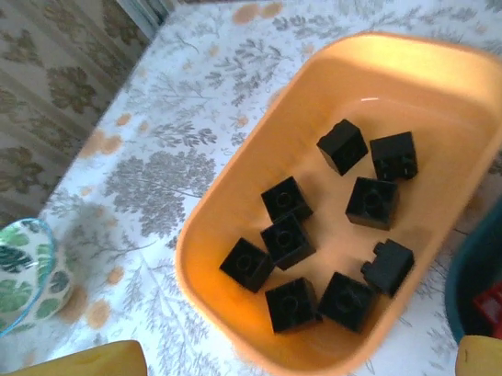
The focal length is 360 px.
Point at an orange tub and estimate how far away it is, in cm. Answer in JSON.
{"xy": [207, 277], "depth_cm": 27.0}
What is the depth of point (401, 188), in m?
0.283
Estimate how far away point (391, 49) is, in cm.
27.4
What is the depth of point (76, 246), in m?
0.400
